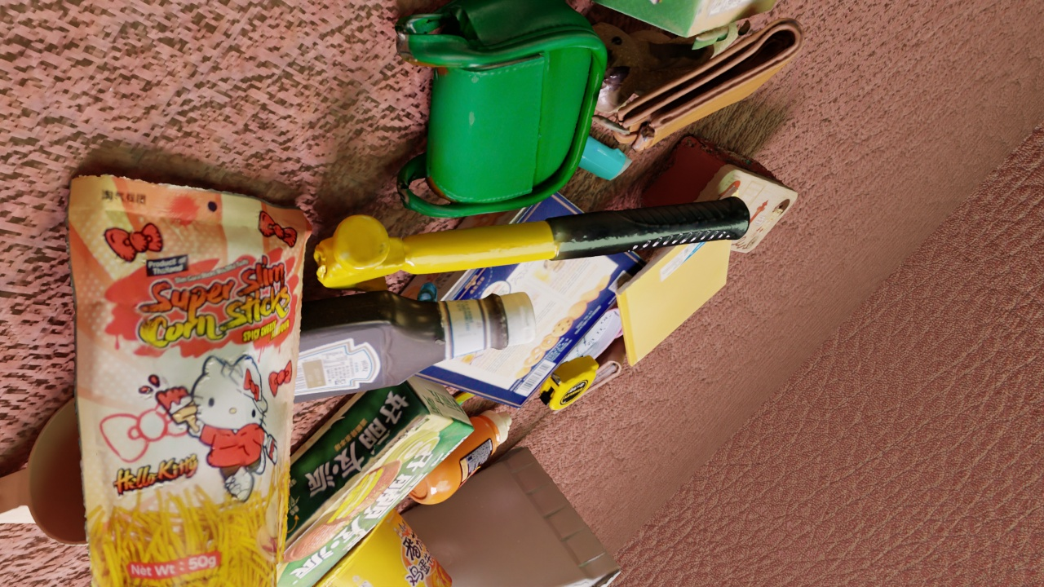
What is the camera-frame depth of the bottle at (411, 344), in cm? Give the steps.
Edges: (298, 353), (534, 314)
Physical size across the line of sight ≈ 15.5 cm
Size in the image = sqrt((534 - 298)^2 + (353 - 314)^2) = 239 px
Focal length ≈ 750 px
Depth = focal length * physical size / size in the image = 750 * 15.5 / 239 = 48.6 cm
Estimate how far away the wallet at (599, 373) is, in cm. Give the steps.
Edges: (551, 395), (626, 349)
Physical size across the line of sight ≈ 10.1 cm
Size in the image = sqrt((626 - 551)^2 + (395 - 349)^2) = 88 px
Depth = focal length * physical size / size in the image = 750 * 10.1 / 88 = 86.1 cm
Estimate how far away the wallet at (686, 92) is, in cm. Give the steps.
Edges: (613, 136), (802, 34)
Physical size across the line of sight ≈ 13.3 cm
Size in the image = sqrt((802 - 613)^2 + (136 - 34)^2) = 215 px
Depth = focal length * physical size / size in the image = 750 * 13.3 / 215 = 46.4 cm
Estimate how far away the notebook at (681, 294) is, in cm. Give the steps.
Edges: (624, 339), (731, 240)
Physical size across the line of sight ≈ 14.4 cm
Size in the image = sqrt((731 - 624)^2 + (339 - 240)^2) = 146 px
Depth = focal length * physical size / size in the image = 750 * 14.4 / 146 = 74.0 cm
